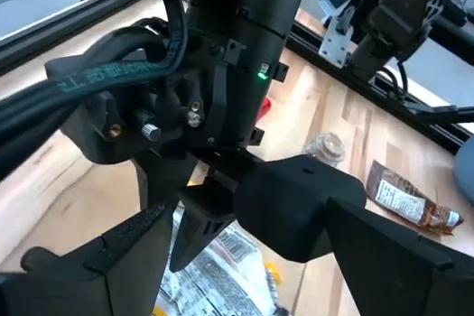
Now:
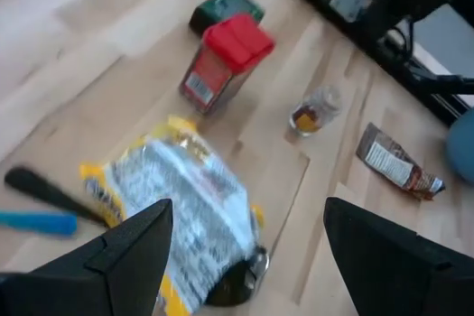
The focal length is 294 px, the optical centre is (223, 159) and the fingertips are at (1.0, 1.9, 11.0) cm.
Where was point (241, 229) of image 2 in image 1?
[259, 293]
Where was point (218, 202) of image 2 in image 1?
[233, 266]
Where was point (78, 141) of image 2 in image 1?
[92, 213]
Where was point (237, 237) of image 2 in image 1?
[255, 302]
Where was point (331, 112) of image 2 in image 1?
[334, 159]
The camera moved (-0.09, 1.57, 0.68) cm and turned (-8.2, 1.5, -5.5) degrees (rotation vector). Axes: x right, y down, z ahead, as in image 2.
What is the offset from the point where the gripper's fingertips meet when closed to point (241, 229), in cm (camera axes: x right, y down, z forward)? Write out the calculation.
Same point in image 1: (259, 293)
Lens distortion: small
With the camera's turn undone = (259, 293) rotated by (8.2, -1.5, 5.5) degrees = (239, 247)
Parallax in y = 247 - 229 = 18 px
Pixels from centre = 247 - 159 = 88 px
Depth = (focal length * move down - pixels from centre * move ahead) / parallax = (294 * 1.57 - 88 * 0.68) / 18 = (461.58 - 59.84) / 18 = 401.74 / 18 = 22.3 cm
Right of the camera = (x - centre x) * depth / focal length = (241 - 223) * 22.3 / 294 = 1.4 cm
Down from the camera = (y - centre y) * depth / focal length = (229 - 159) * 22.3 / 294 = 5.3 cm
From the fingertips = (right, down, depth) - fingertips = (1.4, 5.3, 22.3) - (1.0, 1.9, 11.0) = (0.4, 3.4, 11.3) cm
Between the fingers? no
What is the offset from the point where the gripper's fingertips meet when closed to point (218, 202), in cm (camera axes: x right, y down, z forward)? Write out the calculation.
Same point in image 1: (233, 266)
Lens distortion: small
With the camera's turn undone = (233, 266) rotated by (8.2, -1.5, 5.5) degrees = (217, 221)
Parallax in y = 221 - 202 = 19 px
Pixels from centre = 221 - 159 = 62 px
Depth = (focal length * move down - pixels from centre * move ahead) / parallax = (294 * 1.57 - 62 * 0.68) / 19 = (461.58 - 42.16) / 19 = 419.42 / 19 = 22.1 cm
Right of the camera = (x - centre x) * depth / focal length = (218 - 223) * 22.1 / 294 = -0.4 cm
Down from the camera = (y - centre y) * depth / focal length = (202 - 159) * 22.1 / 294 = 3.2 cm
From the fingertips = (right, down, depth) - fingertips = (-0.4, 3.2, 22.1) - (1.0, 1.9, 11.0) = (-1.4, 1.3, 11.1) cm
Between the fingers? no
